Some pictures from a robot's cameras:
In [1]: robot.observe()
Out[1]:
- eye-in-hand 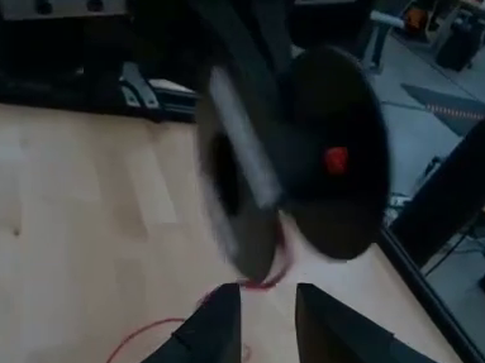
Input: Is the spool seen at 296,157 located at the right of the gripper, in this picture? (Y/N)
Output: Y.
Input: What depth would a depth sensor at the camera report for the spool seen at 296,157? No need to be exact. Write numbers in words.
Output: Five inches.
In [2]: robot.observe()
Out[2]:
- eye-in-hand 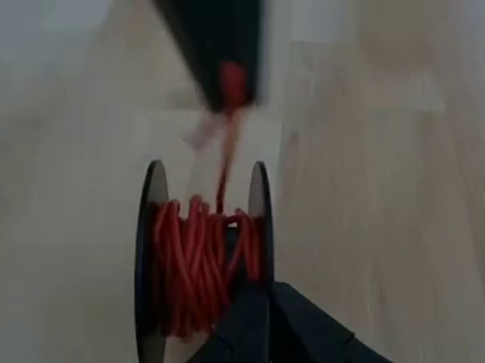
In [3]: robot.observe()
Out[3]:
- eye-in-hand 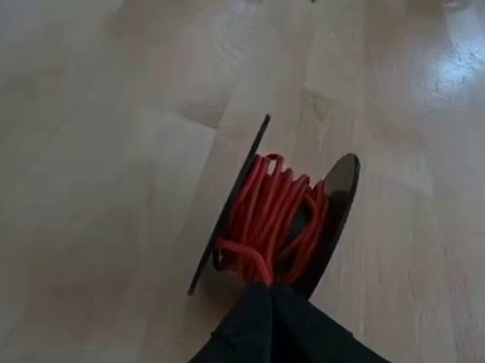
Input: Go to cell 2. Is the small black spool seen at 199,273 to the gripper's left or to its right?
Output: Left.
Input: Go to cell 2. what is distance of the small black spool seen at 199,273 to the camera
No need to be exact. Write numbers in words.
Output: Four inches.
